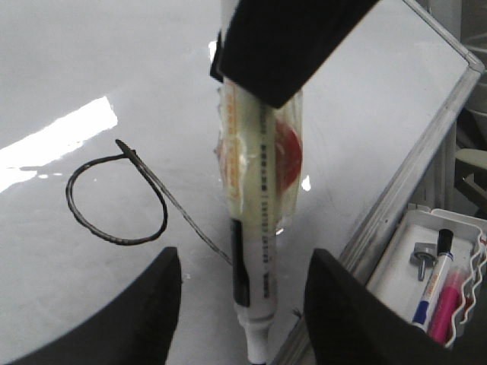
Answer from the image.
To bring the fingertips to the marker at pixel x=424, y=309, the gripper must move 18.6cm right, 19.7cm down and 20.8cm forward.
